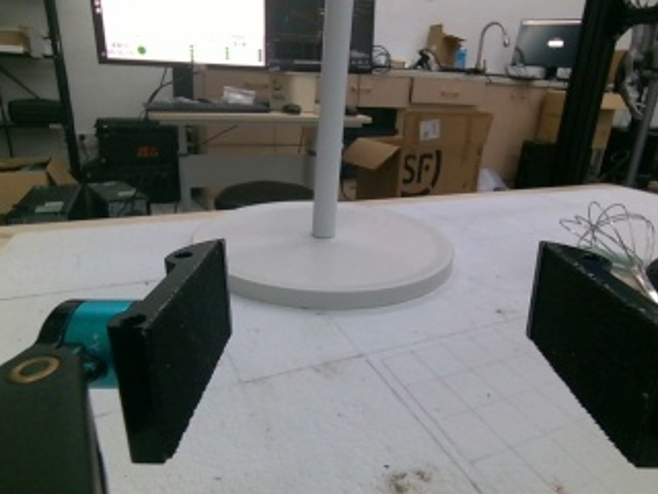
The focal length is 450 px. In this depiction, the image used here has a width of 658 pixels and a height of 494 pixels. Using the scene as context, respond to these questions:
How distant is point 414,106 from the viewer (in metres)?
2.94

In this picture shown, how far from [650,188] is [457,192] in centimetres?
241.5

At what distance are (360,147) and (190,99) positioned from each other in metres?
0.71

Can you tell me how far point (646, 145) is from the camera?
11.799 feet

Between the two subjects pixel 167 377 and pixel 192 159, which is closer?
pixel 167 377

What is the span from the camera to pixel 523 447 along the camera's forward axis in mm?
176

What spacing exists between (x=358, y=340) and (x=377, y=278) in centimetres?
6.2

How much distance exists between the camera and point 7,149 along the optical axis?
8.985 ft

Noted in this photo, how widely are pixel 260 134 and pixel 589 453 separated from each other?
2222 millimetres

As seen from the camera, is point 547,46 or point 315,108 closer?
point 315,108

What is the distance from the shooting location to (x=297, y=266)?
309 millimetres

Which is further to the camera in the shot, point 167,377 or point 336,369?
point 336,369

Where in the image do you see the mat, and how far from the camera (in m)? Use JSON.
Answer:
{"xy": [327, 344], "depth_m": 0.240}

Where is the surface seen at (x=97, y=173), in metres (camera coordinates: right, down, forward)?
(-1.365, -0.432, 2.651)

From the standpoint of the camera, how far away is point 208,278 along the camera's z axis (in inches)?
3.69

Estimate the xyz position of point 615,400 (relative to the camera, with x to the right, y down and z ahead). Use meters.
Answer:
(0.047, 0.025, 0.071)

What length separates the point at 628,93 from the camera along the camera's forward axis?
307.4 centimetres

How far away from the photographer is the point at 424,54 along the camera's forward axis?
3038 mm
